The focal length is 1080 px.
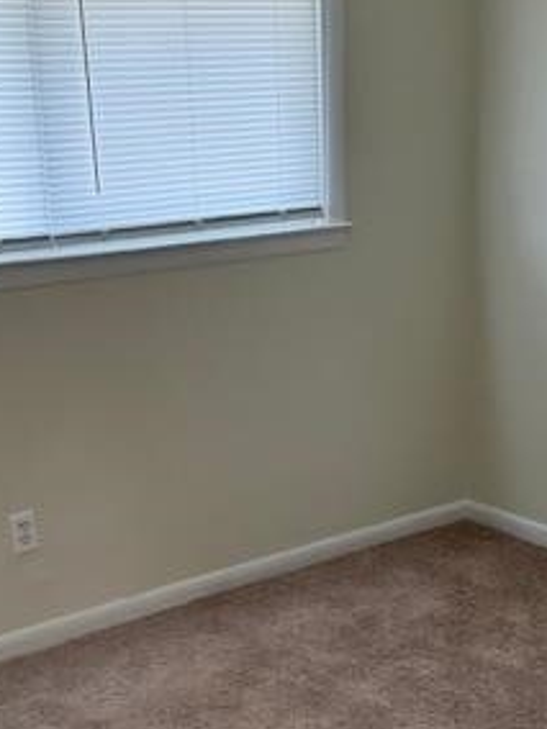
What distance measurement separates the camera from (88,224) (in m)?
3.00

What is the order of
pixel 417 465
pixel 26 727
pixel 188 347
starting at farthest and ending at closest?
pixel 417 465, pixel 188 347, pixel 26 727

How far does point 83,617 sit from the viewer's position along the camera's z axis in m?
3.12

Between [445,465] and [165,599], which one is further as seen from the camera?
[445,465]

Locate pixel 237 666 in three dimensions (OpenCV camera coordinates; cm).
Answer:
(-10, 83, 291)

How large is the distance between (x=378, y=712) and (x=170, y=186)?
1567 millimetres

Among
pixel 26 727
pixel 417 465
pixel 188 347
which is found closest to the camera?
pixel 26 727

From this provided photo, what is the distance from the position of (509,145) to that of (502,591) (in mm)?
1454

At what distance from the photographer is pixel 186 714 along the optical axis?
8.76 feet

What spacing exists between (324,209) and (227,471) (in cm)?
89

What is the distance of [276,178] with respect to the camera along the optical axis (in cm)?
335

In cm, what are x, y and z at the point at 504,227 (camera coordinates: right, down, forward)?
(77, -46, 369)

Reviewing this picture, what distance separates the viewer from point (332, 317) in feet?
11.5

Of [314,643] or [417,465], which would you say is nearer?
[314,643]

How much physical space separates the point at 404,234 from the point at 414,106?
41 centimetres

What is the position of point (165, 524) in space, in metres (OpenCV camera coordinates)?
(-0.33, 0.49, 3.25)

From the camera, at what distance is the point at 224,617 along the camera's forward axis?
321 centimetres

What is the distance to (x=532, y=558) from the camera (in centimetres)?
359

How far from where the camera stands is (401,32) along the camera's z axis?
351cm

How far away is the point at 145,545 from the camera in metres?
3.22

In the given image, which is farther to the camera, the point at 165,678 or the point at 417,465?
the point at 417,465

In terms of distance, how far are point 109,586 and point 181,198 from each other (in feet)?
3.83

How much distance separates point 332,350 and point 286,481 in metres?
0.45
